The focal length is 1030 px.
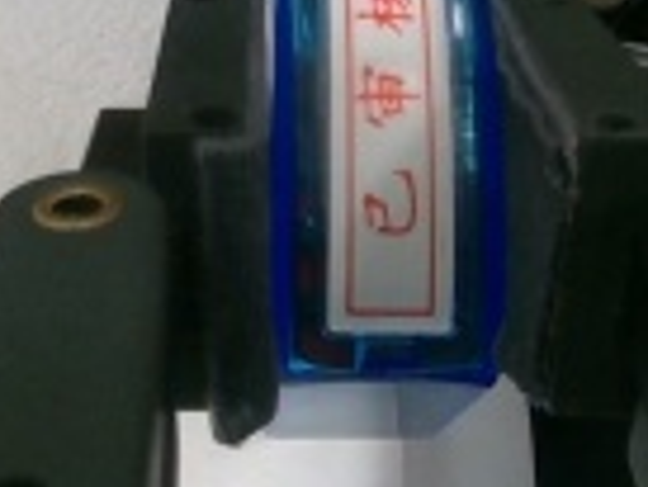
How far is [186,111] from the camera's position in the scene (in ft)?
0.286

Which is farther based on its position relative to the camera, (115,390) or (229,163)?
(229,163)

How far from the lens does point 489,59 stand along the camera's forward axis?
10.2cm

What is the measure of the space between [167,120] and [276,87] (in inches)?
0.67

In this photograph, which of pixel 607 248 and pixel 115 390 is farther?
pixel 607 248

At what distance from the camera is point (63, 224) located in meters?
0.077

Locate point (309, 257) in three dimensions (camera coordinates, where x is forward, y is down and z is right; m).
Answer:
(0.099, 0.001, -0.001)

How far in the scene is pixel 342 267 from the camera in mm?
99

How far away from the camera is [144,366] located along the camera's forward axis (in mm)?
64

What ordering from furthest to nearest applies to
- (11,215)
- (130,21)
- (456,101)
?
1. (130,21)
2. (456,101)
3. (11,215)

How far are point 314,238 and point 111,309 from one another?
3.3 centimetres

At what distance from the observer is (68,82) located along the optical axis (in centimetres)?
32.9

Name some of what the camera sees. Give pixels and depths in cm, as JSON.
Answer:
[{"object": "blue translucent stamp", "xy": [390, 153], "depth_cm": 9.9}]

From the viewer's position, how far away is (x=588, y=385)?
0.312ft

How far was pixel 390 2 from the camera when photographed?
4.04 inches

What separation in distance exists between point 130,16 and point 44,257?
0.295 m

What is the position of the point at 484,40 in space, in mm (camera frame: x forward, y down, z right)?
(102, -20, 16)

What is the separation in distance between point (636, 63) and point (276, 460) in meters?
0.183
